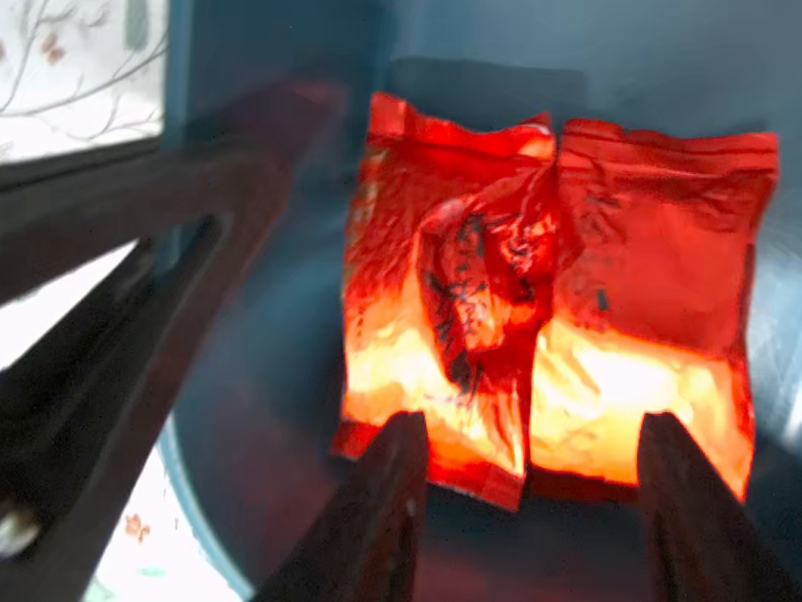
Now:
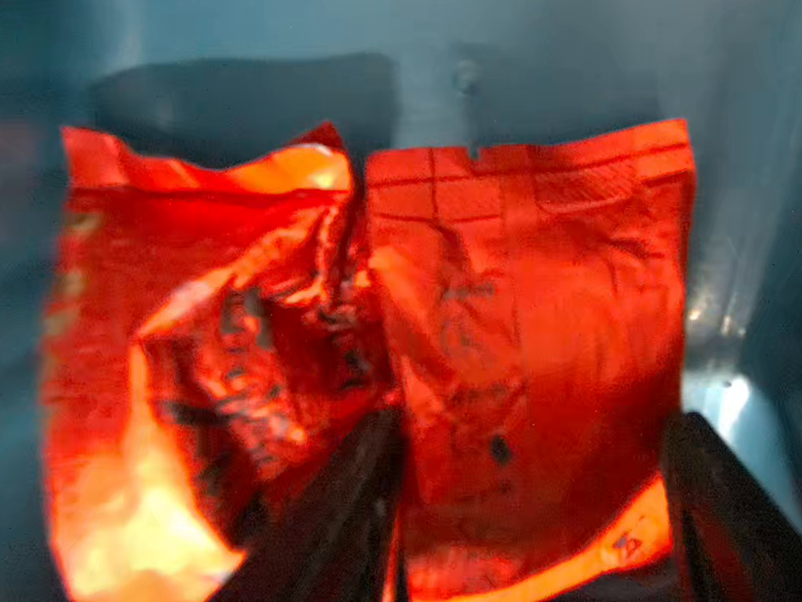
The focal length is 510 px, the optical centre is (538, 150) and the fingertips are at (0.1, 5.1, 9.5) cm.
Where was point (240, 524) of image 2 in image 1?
[453, 368]
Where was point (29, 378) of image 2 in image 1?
[338, 245]
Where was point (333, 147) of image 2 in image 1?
[546, 127]
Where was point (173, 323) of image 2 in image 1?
[438, 223]
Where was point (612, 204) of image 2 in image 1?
[711, 178]
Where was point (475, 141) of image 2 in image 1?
[629, 124]
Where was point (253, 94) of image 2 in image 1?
[490, 86]
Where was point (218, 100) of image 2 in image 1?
[466, 86]
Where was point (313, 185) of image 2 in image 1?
[529, 153]
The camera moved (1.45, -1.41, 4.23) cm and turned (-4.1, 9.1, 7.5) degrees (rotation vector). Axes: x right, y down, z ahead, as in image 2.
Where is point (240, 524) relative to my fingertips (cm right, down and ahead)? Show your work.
Same point in image 1: (453, 368)
Lens distortion: small
Without the rotation = (453, 368) rotated by (4.1, -9.1, -7.5) degrees = (398, 347)
Disparity in y = 347 - 524 = -177 px
Pixels from centre = 347 - 150 = 197 px
Depth = (focal length · move down - pixels from centre · move ahead) / disparity = (510 · (-1.41) - 197 · 4.23) / (-177) = (-719.1 - 833.31) / (-177) = -1552.41 / (-177) = 8.8 cm
Right of the camera ≈ -5.1 cm
Down from the camera ≈ 6.0 cm
From the fingertips = (right, down, depth) - fingertips = (-5.1, 6.0, 8.8) - (0.1, 5.1, 9.5) = (-5.2, 0.9, -0.7) cm
Between the fingers? no
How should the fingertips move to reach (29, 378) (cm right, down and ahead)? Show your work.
Same point in image 1: (338, 245)
Lens distortion: small
Without the rotation = (338, 245) rotated by (4.1, -9.1, -7.5) degrees = (254, 246)
Disparity in x = 254 - 29 = 225 px
Pixels from centre = 254 - 538 = -284 px
Depth = (focal length · move right - pixels from centre · move ahead) / disparity = (510 · 1.45 - (-284) · 4.23) / 225 = (739.5 - (-1201.32)) / 225 = 1940.82 / 225 = 8.6 cm
Right of the camera ≈ -8.6 cm
Down from the camera ≈ 3.6 cm
From the fingertips = (right, down, depth) - fingertips = (-8.6, 3.6, 8.6) - (0.1, 5.1, 9.5) = (-8.7, -1.5, -0.9) cm
Between the fingers? no
